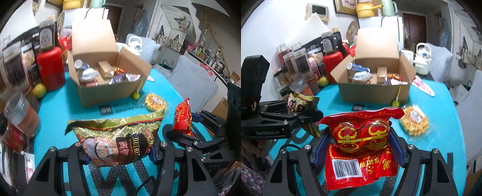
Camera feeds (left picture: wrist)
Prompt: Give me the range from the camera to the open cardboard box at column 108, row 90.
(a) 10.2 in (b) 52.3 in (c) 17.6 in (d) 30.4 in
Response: a

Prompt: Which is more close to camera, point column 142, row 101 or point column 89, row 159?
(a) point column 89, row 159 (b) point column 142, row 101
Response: a

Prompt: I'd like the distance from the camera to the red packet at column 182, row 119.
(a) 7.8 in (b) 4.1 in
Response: b

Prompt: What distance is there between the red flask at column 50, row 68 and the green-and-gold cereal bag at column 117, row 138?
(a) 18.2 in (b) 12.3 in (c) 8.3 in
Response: b

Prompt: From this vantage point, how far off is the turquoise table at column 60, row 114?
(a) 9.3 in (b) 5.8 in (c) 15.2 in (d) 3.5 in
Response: a

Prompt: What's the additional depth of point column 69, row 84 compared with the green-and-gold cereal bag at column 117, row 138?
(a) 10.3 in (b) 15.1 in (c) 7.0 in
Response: a

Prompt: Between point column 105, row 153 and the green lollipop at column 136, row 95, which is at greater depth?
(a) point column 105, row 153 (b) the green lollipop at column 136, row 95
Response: b

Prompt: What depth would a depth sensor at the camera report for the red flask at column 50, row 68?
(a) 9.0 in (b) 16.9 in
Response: a

